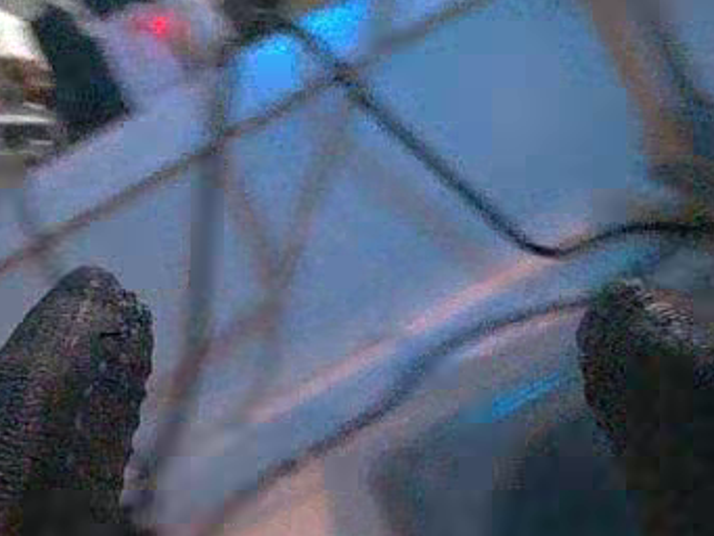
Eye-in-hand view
The spot at pixel [522, 380]: less than 40cm from camera?
Answer: No.
The spot at pixel [199, 183]: less than 35cm from camera?
Answer: No.
The spot at pixel [400, 329]: less than 23cm from camera?
Answer: No.
The spot at pixel [574, 74]: less than 30cm from camera?
Answer: No.
